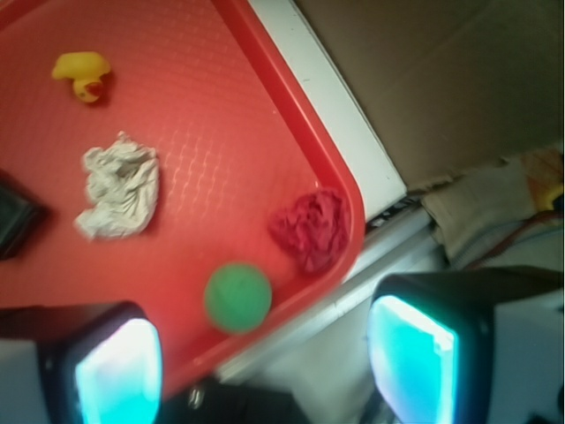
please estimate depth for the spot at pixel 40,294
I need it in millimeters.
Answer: 187 millimeters
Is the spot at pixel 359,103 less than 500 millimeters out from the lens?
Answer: Yes
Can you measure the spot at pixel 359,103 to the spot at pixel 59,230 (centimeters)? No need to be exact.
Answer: 24 centimeters
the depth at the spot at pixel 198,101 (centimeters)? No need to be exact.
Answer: 22 centimeters
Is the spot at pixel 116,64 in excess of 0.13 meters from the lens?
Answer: Yes
